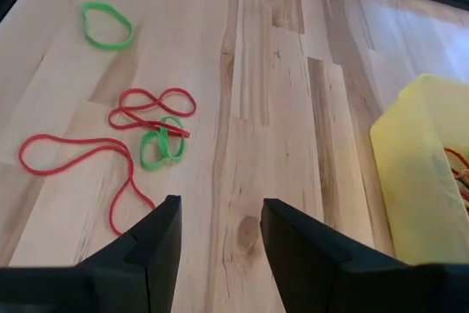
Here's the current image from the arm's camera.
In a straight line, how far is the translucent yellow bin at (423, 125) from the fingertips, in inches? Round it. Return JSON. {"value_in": 8}
